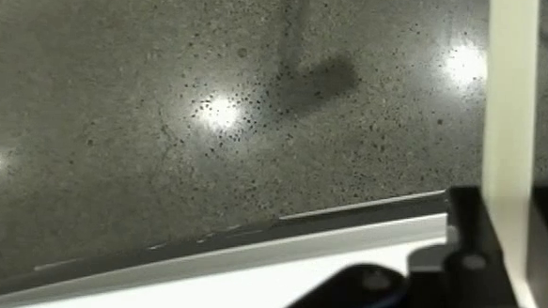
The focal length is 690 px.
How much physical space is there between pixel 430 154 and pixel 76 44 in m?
0.717

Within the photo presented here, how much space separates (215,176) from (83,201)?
0.875 feet

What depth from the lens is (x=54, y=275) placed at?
1.403 metres

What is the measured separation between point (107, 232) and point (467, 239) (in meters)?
1.289

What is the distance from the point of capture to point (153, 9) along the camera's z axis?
53.74 inches

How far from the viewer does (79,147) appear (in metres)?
1.395

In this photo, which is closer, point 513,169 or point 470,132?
point 513,169

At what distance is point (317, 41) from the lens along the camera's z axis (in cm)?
127.3

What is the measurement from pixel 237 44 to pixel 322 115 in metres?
0.213

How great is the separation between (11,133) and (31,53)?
160mm

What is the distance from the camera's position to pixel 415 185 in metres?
1.210

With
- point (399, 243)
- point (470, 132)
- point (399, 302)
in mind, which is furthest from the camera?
point (470, 132)

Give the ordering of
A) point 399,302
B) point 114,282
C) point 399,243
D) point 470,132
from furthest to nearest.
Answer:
point 470,132, point 114,282, point 399,243, point 399,302

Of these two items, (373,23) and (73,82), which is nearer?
(373,23)

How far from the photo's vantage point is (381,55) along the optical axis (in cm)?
123.7

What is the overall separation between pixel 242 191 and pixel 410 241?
94.4 centimetres

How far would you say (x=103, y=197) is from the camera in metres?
1.378

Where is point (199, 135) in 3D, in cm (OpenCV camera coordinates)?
(-13.5, -3.5, 133.0)

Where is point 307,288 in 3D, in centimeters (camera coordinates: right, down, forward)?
(1.9, 7.4, 37.9)

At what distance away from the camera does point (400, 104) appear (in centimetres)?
122.3

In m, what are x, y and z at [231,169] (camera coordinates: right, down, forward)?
(-0.075, 0.029, 1.310)

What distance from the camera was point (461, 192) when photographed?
0.533 feet

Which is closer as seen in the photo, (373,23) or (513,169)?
(513,169)
